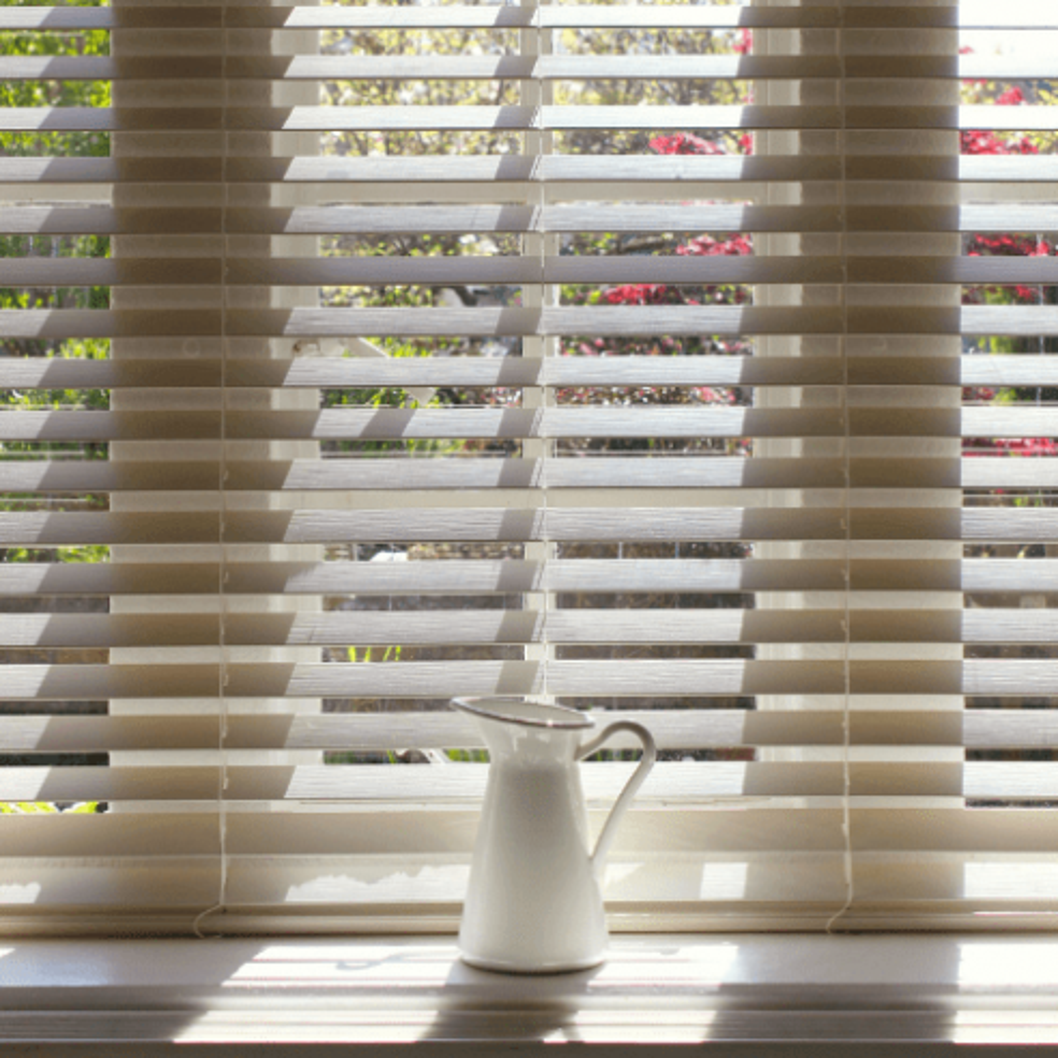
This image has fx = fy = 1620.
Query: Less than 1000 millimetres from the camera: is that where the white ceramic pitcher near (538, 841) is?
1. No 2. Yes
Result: 1
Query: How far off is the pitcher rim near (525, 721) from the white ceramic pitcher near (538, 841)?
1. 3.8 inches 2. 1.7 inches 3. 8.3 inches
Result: 1
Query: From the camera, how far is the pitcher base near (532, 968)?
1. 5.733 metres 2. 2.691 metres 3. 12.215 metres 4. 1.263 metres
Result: 4
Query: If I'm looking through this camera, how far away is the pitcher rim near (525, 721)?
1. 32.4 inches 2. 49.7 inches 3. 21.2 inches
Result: 2
